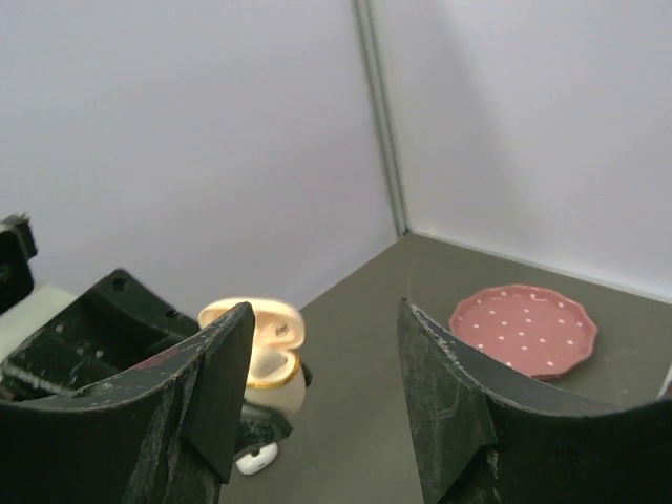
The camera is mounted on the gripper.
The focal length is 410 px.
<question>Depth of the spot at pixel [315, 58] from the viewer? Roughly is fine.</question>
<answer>29in</answer>
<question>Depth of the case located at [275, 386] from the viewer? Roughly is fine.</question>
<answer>7in</answer>
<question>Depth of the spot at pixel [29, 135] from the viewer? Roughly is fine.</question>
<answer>20in</answer>
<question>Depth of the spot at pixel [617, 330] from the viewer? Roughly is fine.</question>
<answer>23in</answer>
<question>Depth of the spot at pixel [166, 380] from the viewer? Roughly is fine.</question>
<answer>3in</answer>
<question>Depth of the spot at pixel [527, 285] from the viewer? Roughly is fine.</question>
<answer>28in</answer>
